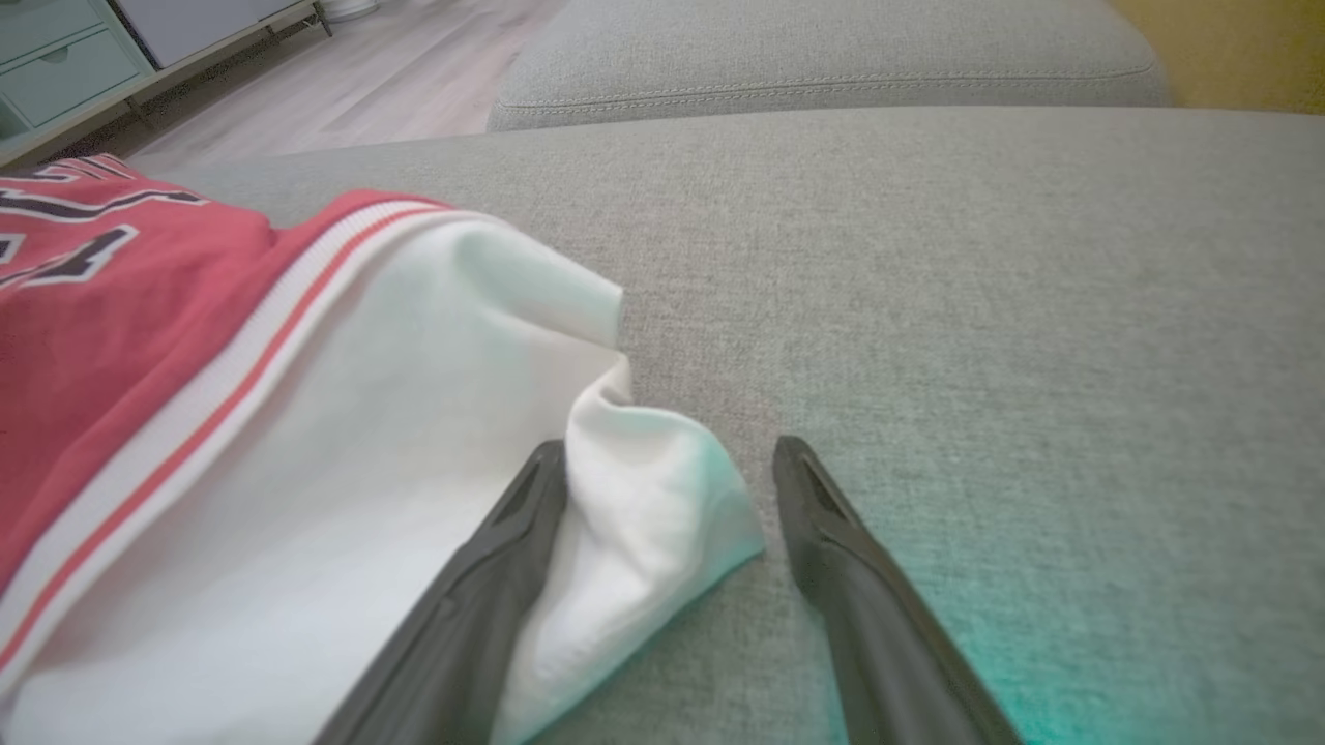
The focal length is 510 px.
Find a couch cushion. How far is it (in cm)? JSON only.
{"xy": [632, 58], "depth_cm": 38.8}
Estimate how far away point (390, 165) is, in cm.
21.8
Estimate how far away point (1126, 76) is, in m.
0.332
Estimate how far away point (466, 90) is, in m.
1.457
